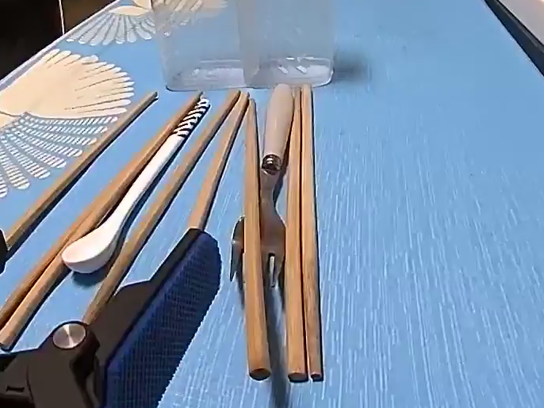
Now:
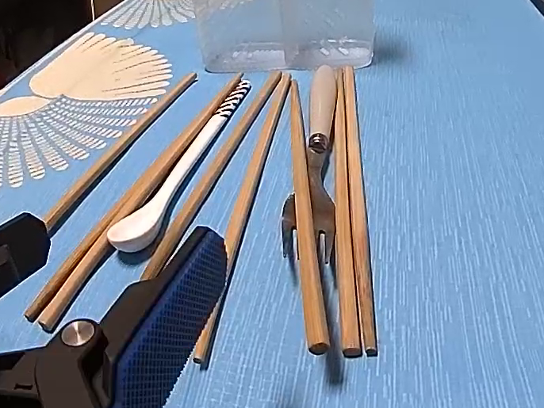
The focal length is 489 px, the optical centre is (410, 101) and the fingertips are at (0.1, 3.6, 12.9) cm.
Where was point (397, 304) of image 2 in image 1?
[344, 327]
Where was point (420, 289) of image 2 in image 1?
[368, 312]
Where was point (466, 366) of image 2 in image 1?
[413, 390]
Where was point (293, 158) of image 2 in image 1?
[245, 179]
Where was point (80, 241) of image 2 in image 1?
[37, 261]
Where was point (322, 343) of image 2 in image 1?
[262, 368]
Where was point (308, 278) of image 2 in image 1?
[252, 302]
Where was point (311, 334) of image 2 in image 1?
[252, 359]
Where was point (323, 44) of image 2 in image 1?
[282, 62]
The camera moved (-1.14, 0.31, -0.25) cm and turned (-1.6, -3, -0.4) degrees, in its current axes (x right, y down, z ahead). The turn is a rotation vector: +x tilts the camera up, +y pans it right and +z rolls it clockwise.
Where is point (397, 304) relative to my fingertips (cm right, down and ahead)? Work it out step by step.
Same point in image 1: (344, 327)
Lens distortion: too large to triangulate
Depth ≈ 17.7 cm
Right of the camera ≈ -0.5 cm
Down from the camera ≈ 7.9 cm
Offset = (right, down, depth) - fingertips = (-0.5, 7.9, 17.7) - (0.1, 3.6, 12.9) = (-0.6, 4.3, 4.8) cm
Between the fingers? no
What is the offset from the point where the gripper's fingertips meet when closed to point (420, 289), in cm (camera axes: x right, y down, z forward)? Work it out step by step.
Same point in image 1: (368, 312)
Lens distortion: too large to triangulate
Depth ≈ 18.5 cm
Right of the camera ≈ 0.4 cm
Down from the camera ≈ 7.5 cm
Offset = (right, down, depth) - fingertips = (0.4, 7.5, 18.5) - (0.1, 3.6, 12.9) = (0.3, 3.9, 5.6) cm
Between the fingers? no
